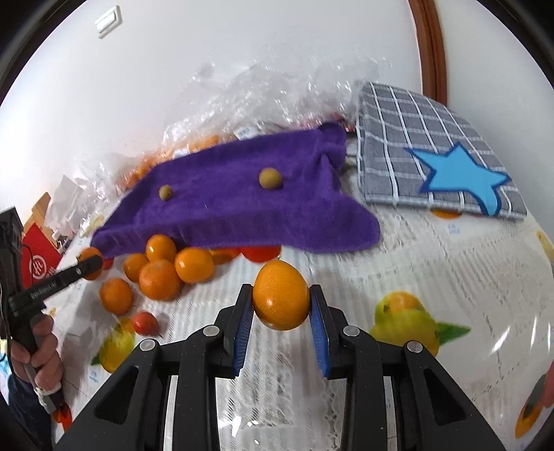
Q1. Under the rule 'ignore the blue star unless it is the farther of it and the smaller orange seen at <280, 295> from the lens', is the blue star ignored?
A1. no

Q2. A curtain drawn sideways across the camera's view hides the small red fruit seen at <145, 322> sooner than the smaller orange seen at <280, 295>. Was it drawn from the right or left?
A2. left

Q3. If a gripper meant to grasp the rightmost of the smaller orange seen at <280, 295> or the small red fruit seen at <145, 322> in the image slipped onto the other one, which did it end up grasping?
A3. the small red fruit

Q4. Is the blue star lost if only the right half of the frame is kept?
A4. no

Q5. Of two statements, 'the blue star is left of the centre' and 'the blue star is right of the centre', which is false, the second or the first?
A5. the first

